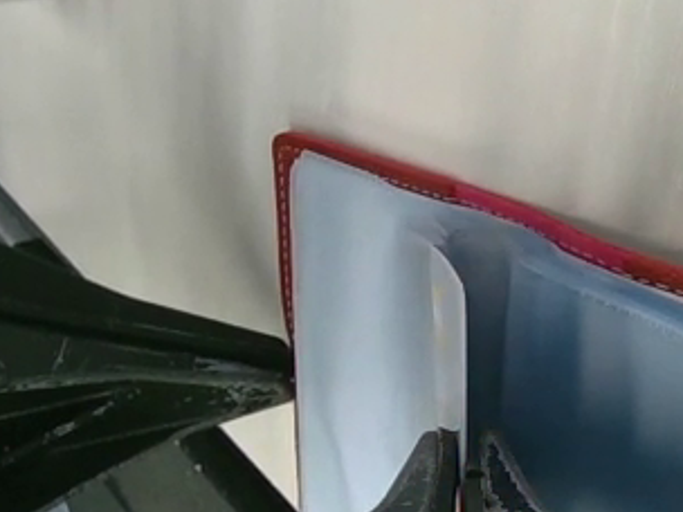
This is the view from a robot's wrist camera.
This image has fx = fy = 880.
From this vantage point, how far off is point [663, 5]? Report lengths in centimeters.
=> 11.3 cm.
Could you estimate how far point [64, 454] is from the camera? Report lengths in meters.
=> 0.216 m.
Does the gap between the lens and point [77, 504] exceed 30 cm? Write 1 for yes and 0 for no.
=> 1
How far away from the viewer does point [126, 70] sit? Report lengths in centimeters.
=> 27.2 cm.
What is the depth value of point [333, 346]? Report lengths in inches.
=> 7.8 in.
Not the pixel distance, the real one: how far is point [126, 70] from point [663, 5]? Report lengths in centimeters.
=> 19.0 cm.
